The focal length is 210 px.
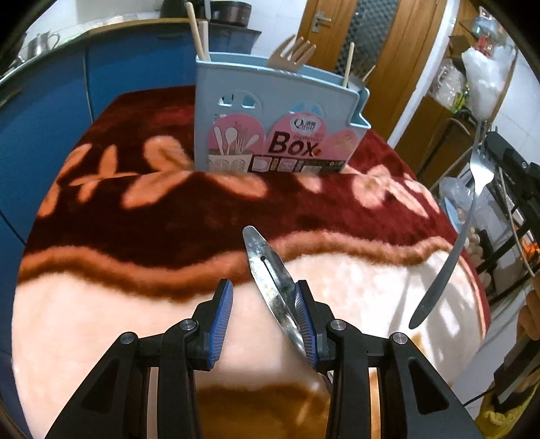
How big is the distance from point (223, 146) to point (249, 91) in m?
0.057

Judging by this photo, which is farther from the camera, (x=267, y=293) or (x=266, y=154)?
(x=266, y=154)

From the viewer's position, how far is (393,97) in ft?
3.302

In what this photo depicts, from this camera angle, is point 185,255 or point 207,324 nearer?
point 207,324

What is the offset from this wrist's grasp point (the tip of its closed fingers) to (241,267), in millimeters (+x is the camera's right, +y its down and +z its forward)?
(-16, -9, 11)

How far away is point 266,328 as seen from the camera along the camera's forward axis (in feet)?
0.395

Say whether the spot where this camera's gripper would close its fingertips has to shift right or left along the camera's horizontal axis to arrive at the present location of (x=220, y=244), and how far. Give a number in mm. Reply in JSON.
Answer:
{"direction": "left", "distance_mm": 32}

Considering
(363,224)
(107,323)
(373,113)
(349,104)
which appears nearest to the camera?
(107,323)

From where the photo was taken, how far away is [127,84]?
42.7cm

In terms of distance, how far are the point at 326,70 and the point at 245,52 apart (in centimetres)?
55.8

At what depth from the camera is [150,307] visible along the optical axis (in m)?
0.112

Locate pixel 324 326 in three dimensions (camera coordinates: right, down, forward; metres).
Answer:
(0.024, 0.039, 0.076)

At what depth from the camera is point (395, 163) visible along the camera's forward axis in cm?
31.8

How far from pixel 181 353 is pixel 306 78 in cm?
18.7

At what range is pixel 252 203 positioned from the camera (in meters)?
0.177

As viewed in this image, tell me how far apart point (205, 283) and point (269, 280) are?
0.042m

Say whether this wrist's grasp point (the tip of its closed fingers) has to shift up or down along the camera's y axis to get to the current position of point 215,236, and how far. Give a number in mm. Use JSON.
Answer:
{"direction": "up", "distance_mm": 30}

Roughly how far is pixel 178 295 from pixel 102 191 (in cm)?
13.2

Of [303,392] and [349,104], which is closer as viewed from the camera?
[303,392]

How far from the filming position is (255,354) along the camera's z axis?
0.359 feet

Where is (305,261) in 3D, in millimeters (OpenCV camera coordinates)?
(30, 23, 154)

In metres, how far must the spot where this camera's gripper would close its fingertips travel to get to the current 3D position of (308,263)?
0.041

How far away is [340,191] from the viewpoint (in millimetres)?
215

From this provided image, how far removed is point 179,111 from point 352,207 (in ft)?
0.941

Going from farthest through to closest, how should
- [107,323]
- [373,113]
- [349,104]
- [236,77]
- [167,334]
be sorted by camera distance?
[373,113] > [349,104] > [236,77] > [107,323] > [167,334]

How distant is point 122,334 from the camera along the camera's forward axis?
0.206 feet

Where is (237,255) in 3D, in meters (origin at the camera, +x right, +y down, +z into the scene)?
(-0.020, 0.017, 0.146)
